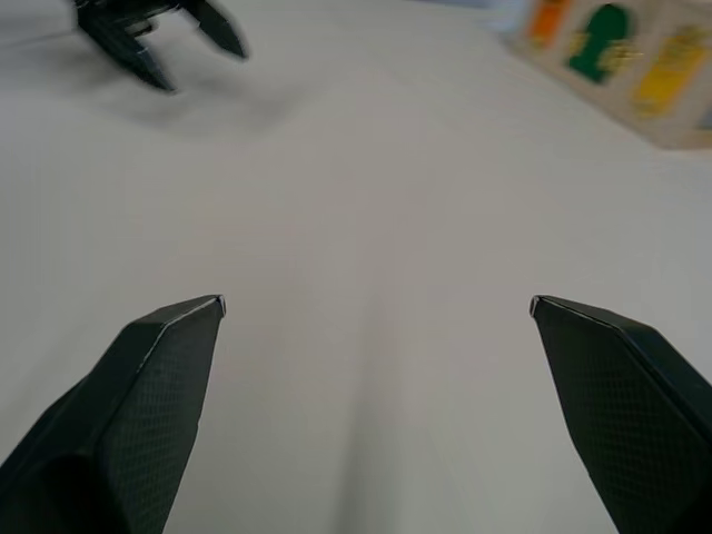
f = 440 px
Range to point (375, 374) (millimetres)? It's roughly 180 mm from the lens.
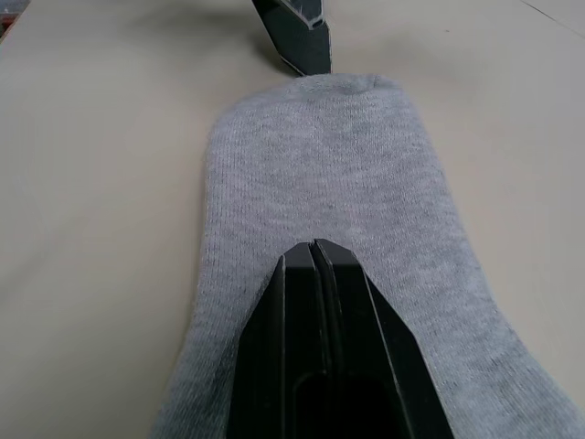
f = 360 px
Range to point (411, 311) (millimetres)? It's roughly 90 mm from the lens.
